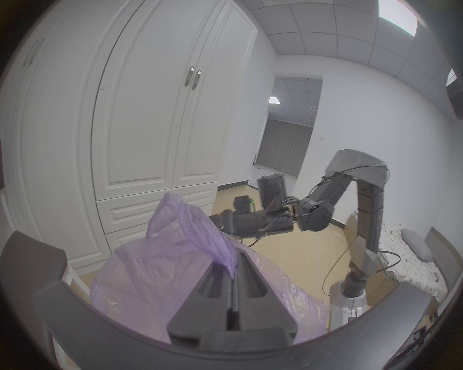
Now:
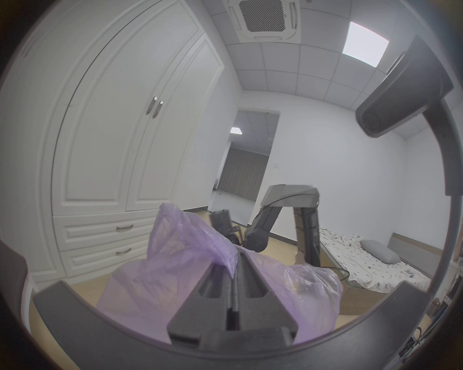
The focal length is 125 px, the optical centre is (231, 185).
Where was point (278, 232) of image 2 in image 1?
hidden
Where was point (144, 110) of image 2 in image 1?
[182, 82]
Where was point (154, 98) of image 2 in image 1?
[191, 69]
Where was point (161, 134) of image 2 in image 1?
[202, 106]
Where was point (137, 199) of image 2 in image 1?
[183, 175]
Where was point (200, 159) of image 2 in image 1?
[240, 132]
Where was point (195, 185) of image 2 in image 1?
[236, 159]
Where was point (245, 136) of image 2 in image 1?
[283, 106]
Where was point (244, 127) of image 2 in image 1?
[282, 96]
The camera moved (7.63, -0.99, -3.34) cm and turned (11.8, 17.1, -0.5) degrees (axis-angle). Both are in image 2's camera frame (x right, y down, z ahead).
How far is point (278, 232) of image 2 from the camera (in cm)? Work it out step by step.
Match in image 1: hidden, so can't triangulate
Depth by eye ≈ 204.7 cm
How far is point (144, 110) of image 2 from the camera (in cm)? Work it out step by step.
Match in image 1: (182, 82)
Lens distortion: too large to triangulate
Depth by eye ≈ 49.8 cm
